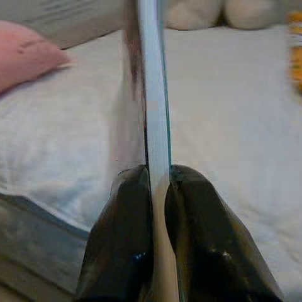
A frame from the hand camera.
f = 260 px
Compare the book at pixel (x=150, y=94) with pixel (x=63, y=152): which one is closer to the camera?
For the book at pixel (x=150, y=94) versus pixel (x=63, y=152), closer to the camera is the book at pixel (x=150, y=94).
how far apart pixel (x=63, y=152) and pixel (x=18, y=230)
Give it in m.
The actual distance between pixel (x=63, y=152) and pixel (x=18, y=230) is close to 0.196 m.
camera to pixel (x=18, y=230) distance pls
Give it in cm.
Looking through the camera, pixel (x=18, y=230) is about 49.9 cm away.
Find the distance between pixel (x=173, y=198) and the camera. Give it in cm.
From where the picture was taken, pixel (x=173, y=198) is about 8.0 cm away.
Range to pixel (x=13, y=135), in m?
From the lens, pixel (x=13, y=135) is about 0.507 m away.
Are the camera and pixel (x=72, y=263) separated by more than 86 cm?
no
